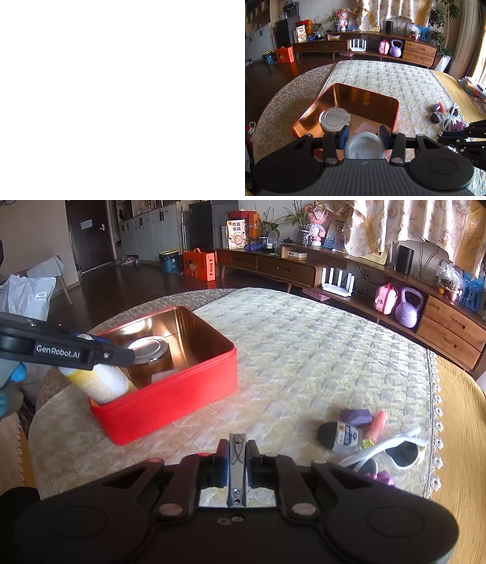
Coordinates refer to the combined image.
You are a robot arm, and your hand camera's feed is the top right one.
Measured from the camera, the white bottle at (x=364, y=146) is 10.1 cm away.
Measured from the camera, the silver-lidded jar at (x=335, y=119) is 24.9 cm away.
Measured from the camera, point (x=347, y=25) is 158.7 cm away.
